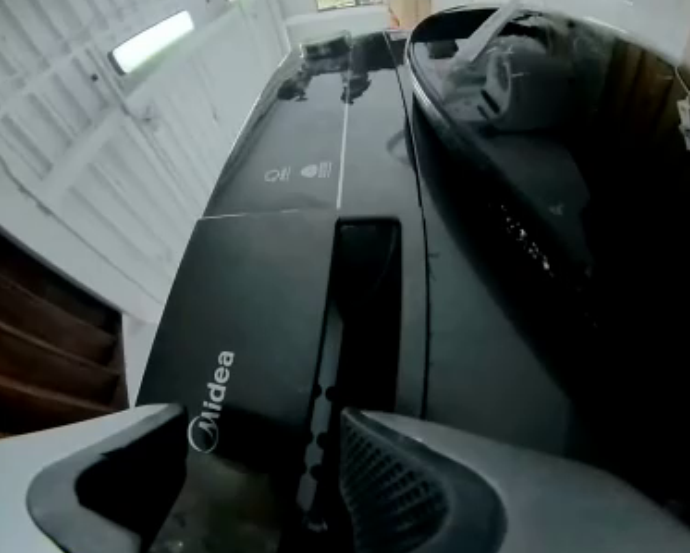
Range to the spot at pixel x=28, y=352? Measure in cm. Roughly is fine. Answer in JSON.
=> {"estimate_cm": 80}
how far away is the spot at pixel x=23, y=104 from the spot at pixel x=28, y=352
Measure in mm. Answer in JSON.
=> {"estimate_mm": 1523}
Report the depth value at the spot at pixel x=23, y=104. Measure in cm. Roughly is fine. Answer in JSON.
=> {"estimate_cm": 77}
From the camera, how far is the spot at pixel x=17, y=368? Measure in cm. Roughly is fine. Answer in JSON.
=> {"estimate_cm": 73}
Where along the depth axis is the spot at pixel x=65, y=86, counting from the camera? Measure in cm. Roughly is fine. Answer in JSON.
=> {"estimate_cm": 103}
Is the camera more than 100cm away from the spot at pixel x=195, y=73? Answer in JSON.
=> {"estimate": true}
